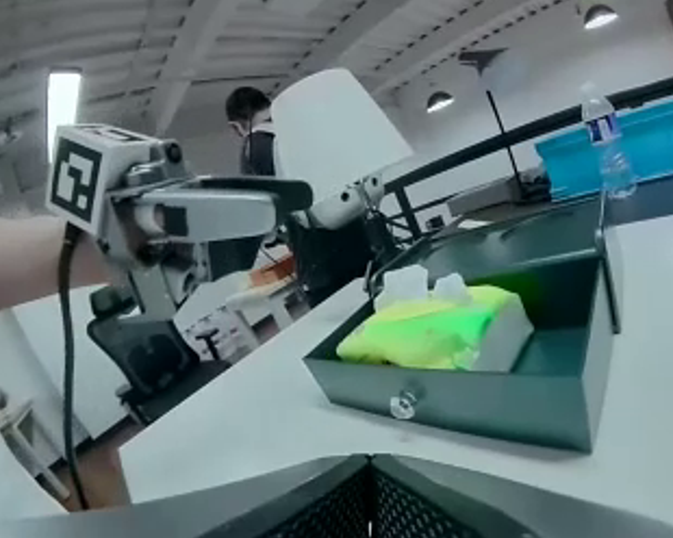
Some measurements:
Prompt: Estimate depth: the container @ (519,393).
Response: 0.5 ft

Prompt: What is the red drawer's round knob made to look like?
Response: The drawer is dark green; its knob looks clear, like glass.

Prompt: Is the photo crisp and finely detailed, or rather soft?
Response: Rather soft, with little fine detail.

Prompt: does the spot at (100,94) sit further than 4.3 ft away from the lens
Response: Yes

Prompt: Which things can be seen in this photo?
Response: An open drawer holding a yellow-green pack, a white table, a gripper with a square marker, a lampshade-like white object, a person, an office chair, a plastic bottle and a blue bin-like object.

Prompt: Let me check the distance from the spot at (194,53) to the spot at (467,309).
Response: 12.1 ft

